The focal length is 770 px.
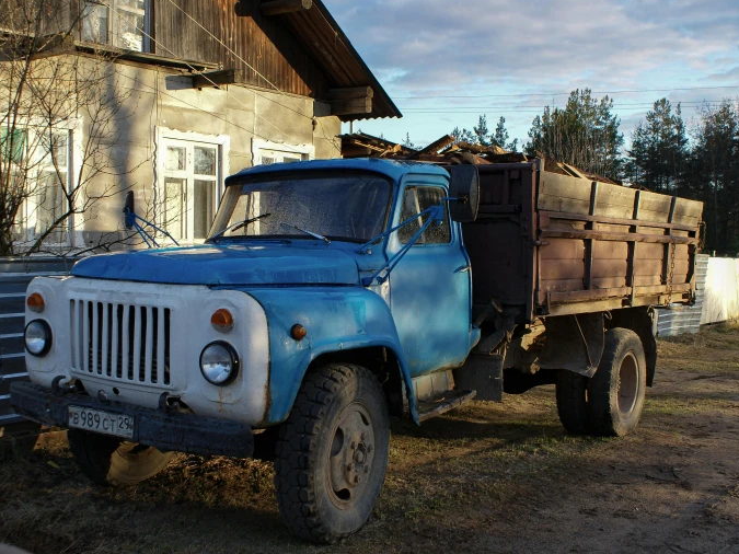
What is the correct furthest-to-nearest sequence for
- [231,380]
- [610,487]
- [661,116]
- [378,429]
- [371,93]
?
[661,116], [371,93], [610,487], [378,429], [231,380]

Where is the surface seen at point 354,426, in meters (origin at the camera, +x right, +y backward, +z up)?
(-0.09, -4.43, -0.86)

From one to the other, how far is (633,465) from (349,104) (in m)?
8.60

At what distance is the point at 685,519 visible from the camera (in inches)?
193

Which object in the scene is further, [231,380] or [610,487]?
[610,487]

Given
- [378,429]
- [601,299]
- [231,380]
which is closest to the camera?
[231,380]

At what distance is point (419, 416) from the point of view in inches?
195

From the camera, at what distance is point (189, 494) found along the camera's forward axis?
5093 millimetres

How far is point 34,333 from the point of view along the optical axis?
15.1 ft

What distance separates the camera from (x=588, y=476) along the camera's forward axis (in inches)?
230

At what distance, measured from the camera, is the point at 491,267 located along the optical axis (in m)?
6.01

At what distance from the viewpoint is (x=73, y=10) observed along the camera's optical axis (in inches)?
330

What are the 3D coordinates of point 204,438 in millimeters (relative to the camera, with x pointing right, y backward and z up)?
(-808, -3787, -790)

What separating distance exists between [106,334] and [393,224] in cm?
191

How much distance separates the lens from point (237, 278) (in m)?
4.13

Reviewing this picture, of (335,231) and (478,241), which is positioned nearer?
(335,231)

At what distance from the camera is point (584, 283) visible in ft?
21.6

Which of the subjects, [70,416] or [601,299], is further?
[601,299]

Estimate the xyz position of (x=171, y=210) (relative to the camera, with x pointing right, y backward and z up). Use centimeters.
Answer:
(-278, -1088, 93)

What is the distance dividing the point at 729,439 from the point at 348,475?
4.46 metres

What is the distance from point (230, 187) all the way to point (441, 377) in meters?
2.12

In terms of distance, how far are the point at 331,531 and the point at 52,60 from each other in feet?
21.7

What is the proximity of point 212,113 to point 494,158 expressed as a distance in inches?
190
